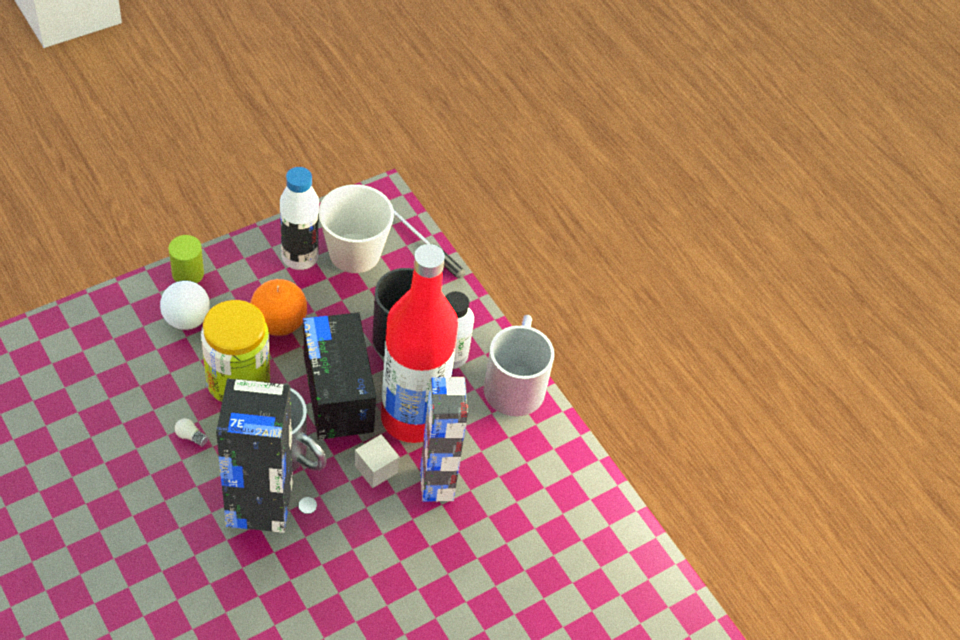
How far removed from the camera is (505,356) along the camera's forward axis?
171.7cm

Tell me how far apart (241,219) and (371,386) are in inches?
42.42

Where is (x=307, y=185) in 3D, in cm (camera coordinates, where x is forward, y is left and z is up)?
(168.7, 20.3, 15.8)

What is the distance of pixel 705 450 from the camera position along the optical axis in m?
2.411

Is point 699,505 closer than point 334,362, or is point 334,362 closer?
point 334,362

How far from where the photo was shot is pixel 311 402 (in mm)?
1680

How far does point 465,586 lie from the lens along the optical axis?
5.124 feet

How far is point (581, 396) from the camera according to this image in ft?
8.043

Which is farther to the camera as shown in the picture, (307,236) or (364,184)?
(364,184)

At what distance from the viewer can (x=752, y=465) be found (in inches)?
94.56

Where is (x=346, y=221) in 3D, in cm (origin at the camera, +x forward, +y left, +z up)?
(181.6, 16.9, 12.5)

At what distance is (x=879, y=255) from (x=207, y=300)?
57.98 inches

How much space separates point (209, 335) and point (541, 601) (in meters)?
0.467

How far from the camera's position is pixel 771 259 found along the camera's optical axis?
2673mm

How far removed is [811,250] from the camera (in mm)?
2695

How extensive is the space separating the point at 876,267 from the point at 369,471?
141.2cm

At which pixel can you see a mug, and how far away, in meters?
(519, 360), 1.728 meters

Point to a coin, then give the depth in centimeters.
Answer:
(307,505), 160.0 centimeters

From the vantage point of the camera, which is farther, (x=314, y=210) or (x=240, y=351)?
(x=314, y=210)
